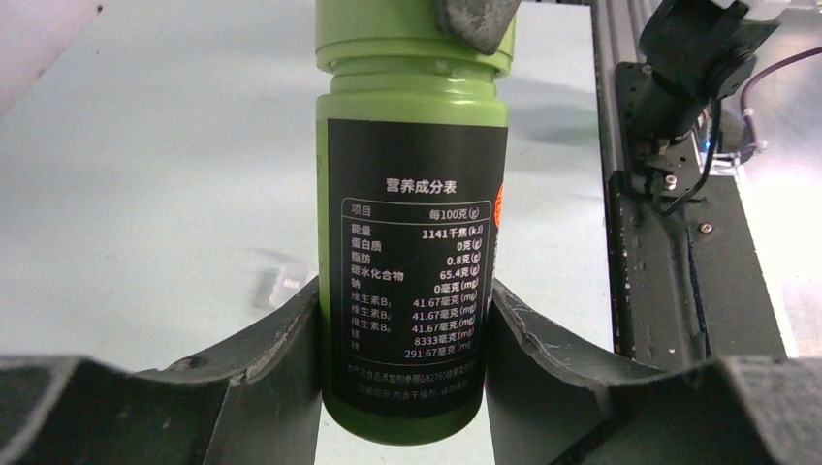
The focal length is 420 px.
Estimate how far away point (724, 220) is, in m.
0.40
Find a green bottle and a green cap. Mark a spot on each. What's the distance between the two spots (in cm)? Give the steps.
Green bottle: pixel (412, 116), depth ≈ 8.8 cm
Green cap: pixel (366, 28), depth ≈ 8.6 cm
Difference across the image ≈ 2.0 cm
Depth difference = 8.8 - 8.6 = 0.2 cm
Total distance = sqrt(difference across the image^2 + depth difference^2) = sqrt(2.0^2 + 0.2^2) = 2.0 cm
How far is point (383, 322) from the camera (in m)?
0.10
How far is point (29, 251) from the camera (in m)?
0.40
